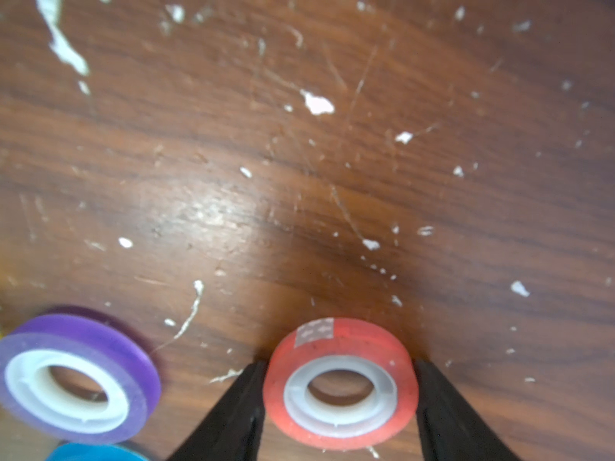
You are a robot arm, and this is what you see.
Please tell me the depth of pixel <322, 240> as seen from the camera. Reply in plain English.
Its depth is about 8.0 centimetres.

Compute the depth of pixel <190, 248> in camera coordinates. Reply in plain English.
It's roughly 8.4 centimetres from the lens.

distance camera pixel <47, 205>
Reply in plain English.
It's 8.3 centimetres away.

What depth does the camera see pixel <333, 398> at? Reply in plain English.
It's roughly 9.9 centimetres from the lens.

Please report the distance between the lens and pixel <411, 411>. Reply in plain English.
8.7 centimetres or so.

